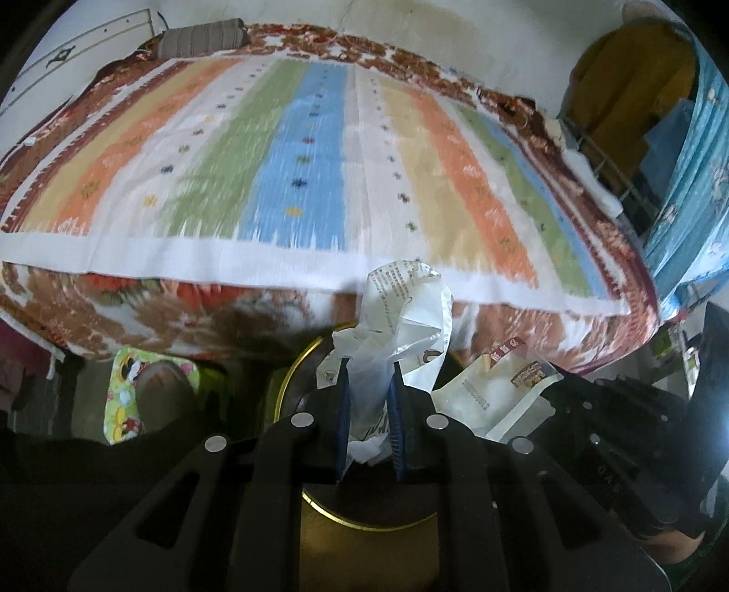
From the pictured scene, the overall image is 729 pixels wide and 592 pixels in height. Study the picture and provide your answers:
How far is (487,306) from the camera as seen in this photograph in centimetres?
34.4

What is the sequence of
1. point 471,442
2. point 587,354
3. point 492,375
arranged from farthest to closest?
point 587,354, point 492,375, point 471,442

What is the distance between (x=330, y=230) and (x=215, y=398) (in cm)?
47.4

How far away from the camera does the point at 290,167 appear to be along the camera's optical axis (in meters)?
0.345

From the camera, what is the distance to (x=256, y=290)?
0.864 ft

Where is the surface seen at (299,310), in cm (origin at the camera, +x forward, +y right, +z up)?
(29.1, -7.4, -1.0)

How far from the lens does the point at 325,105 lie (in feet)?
1.585

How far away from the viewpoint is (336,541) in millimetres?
221

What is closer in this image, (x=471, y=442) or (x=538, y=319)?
(x=471, y=442)

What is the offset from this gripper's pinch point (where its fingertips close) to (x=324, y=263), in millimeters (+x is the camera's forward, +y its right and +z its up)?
(155, -45, 73)

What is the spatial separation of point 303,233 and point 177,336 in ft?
0.788

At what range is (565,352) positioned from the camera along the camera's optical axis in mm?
436

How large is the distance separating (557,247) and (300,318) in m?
0.515

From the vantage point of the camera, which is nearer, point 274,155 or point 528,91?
point 274,155

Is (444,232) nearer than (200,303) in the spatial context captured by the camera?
No

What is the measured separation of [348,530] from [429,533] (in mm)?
104

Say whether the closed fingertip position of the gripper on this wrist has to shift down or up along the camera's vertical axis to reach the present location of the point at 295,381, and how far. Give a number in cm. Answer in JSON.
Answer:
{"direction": "down", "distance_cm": 4.8}

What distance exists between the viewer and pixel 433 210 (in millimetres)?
384

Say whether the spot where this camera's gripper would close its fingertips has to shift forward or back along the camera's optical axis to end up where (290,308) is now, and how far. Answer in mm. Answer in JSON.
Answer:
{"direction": "forward", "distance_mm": 155}

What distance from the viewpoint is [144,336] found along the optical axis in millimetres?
352

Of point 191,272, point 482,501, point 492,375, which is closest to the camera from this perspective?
point 482,501

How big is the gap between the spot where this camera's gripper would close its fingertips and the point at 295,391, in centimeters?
16.7

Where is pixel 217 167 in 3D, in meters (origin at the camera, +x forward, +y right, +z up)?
(0.306, -0.203, 0.179)

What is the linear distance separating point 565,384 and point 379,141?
1.566 feet

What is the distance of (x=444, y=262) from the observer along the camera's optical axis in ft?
1.099

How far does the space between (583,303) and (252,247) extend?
559 millimetres

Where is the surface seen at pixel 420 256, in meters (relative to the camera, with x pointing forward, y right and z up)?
(0.327, 0.061, 0.053)
